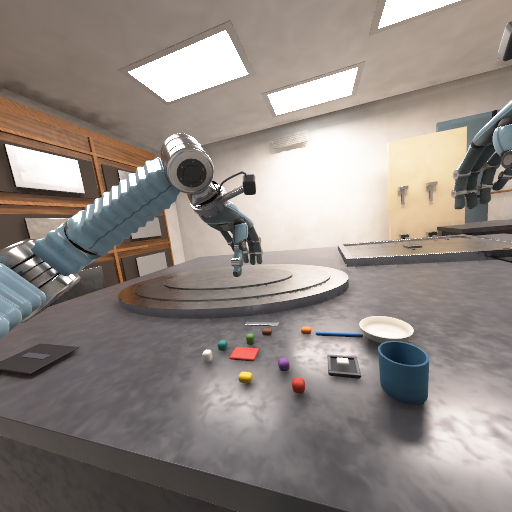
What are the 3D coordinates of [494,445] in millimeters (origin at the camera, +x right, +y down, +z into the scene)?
(367, 291, 328)

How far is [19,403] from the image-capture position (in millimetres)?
542

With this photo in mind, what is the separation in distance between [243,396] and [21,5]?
9.153 feet

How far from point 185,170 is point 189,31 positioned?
2.406m

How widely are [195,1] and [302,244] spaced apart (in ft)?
10.675

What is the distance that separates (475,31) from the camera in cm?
219.2

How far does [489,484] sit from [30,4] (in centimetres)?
302.7

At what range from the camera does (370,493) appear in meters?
0.290

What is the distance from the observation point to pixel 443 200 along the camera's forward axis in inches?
110.93

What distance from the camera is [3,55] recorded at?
6.030 ft

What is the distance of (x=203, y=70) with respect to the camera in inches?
89.34

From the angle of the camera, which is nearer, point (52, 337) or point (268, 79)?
point (52, 337)

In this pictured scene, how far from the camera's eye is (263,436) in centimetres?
38.4

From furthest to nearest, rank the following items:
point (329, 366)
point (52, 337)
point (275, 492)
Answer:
point (52, 337) > point (329, 366) > point (275, 492)

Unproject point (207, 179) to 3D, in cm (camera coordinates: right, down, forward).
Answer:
(-7.2, -11.3, 31.5)

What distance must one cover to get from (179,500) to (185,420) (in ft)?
0.642

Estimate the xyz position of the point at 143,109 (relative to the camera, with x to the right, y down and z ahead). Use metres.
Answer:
(-1.502, -1.956, 2.850)

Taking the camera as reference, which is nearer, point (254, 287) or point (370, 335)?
point (370, 335)

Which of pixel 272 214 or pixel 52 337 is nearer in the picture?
pixel 52 337

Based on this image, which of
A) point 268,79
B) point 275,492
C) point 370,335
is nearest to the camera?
point 275,492

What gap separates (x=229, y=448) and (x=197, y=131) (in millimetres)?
4222

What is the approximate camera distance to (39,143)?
6.616 ft

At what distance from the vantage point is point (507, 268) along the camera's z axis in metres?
1.107
